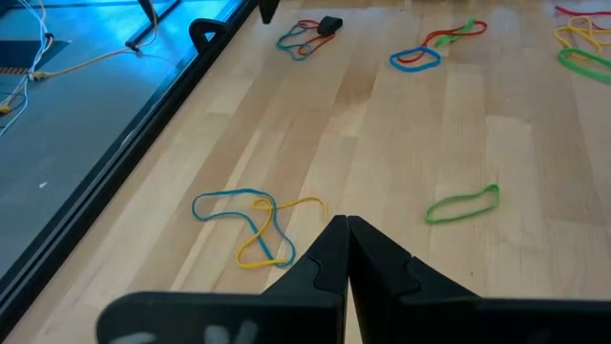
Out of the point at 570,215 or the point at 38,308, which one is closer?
the point at 570,215

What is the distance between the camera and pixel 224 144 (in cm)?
41.4

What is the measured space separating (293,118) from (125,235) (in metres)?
0.250

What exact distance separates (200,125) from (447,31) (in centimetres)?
40.4

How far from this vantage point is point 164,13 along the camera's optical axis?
120.13 inches

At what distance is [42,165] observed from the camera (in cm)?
192.8

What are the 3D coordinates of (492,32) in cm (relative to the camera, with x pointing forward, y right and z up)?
(45.7, 27.5, 21.3)

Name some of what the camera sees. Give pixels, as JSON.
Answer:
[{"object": "yellow-blue band", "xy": [258, 225]}]

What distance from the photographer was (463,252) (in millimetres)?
276

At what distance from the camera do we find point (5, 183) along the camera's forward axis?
1886 mm

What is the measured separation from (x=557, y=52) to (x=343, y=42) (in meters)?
0.298

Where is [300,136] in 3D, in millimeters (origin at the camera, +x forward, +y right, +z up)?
(400, -10, 50)

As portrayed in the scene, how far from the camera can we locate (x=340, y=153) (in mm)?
370

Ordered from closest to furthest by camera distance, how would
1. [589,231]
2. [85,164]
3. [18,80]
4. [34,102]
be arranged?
[589,231]
[85,164]
[34,102]
[18,80]

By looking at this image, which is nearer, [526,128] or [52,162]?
[526,128]

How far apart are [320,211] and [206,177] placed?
15.5 cm

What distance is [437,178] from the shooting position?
1.072 feet

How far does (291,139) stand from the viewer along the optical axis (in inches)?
15.65
